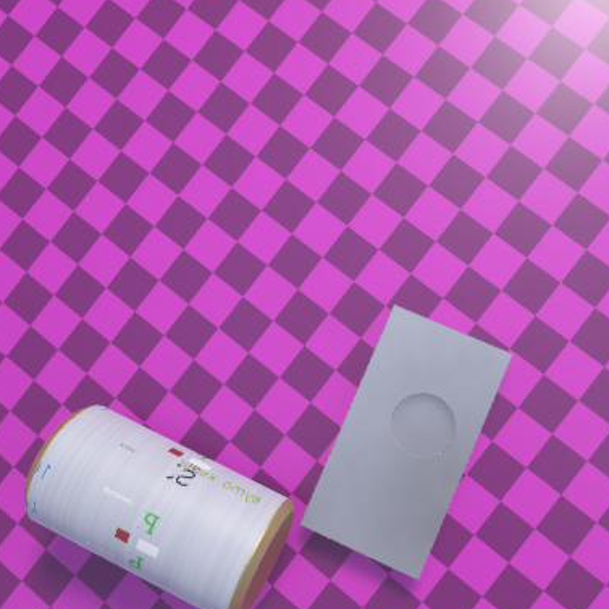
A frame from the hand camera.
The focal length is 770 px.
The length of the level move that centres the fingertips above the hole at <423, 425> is 54mm.
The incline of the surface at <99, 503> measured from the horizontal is 2 deg.
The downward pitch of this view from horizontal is 77 deg.
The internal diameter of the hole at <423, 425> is 34mm.
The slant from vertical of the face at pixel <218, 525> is 64 deg.
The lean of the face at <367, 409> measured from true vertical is 90 deg.
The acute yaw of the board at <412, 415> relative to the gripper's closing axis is 68 deg.
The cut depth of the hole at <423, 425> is 4mm.
